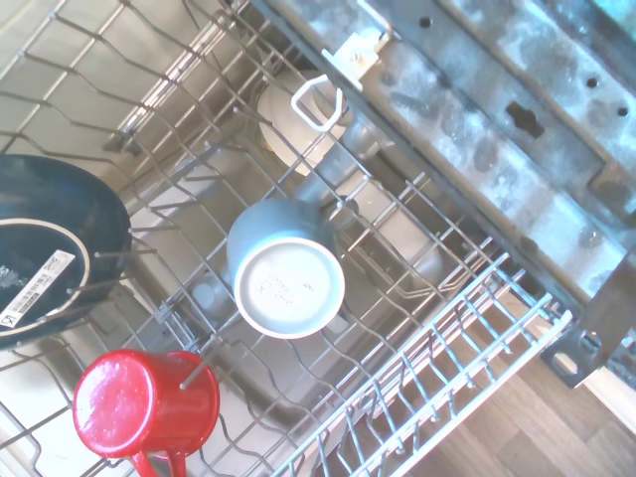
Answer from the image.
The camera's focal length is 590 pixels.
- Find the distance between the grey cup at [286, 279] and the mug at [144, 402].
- 0.138 m
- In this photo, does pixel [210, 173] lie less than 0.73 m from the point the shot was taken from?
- yes
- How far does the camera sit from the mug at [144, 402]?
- 0.437 m
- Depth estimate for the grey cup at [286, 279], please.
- 0.427 m
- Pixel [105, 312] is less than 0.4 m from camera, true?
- no
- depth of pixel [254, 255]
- 0.413 m
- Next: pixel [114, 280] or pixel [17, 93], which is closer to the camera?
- pixel [17, 93]
